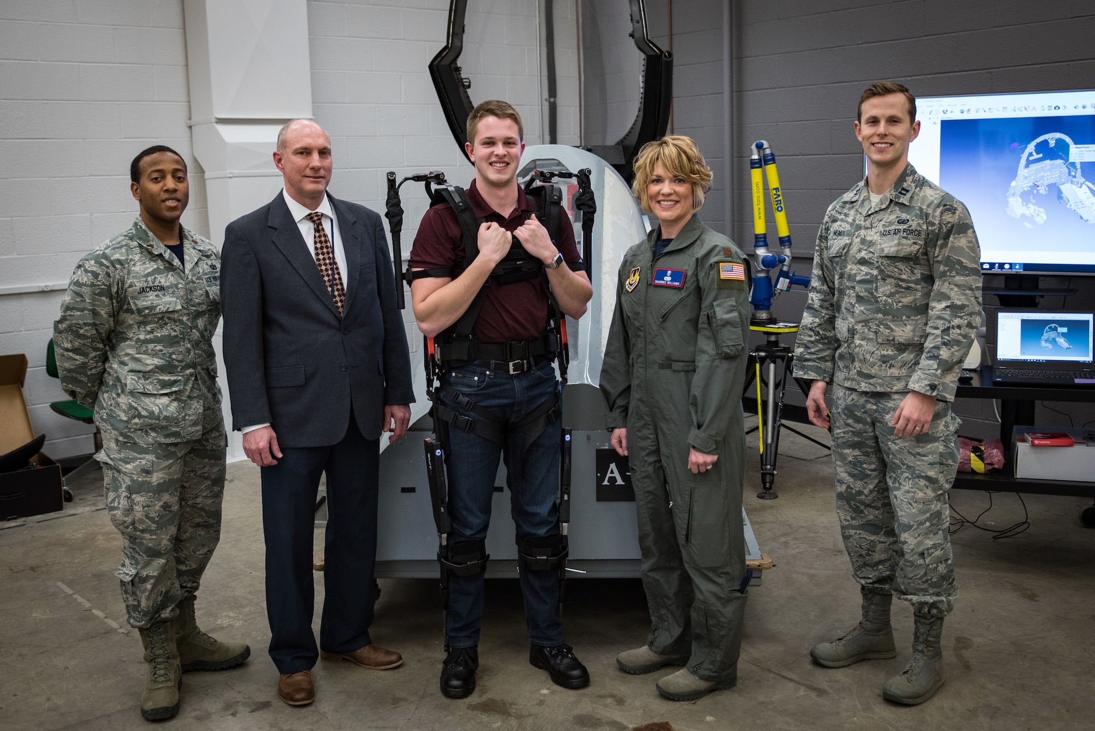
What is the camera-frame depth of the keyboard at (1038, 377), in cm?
326.8
